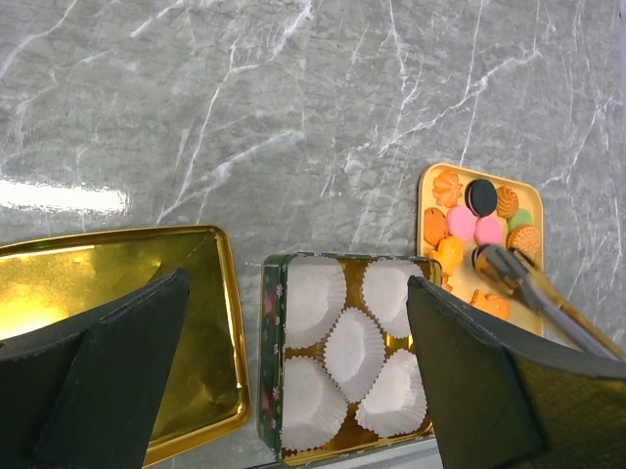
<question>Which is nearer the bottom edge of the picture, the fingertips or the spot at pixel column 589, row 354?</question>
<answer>The spot at pixel column 589, row 354</answer>
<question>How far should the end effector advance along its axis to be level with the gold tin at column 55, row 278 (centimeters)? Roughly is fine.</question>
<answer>About 7 centimeters</answer>
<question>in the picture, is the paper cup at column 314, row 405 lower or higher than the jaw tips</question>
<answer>Lower</answer>
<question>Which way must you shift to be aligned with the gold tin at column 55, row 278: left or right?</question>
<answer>Left</answer>
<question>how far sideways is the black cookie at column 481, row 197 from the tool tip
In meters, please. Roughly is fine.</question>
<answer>Right 0.21 meters</answer>
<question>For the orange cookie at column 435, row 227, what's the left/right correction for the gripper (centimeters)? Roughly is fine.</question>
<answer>Right 15 centimeters</answer>
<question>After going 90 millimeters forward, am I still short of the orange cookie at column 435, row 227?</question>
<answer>Yes</answer>
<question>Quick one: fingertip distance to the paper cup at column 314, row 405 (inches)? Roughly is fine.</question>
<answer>About 10 inches</answer>
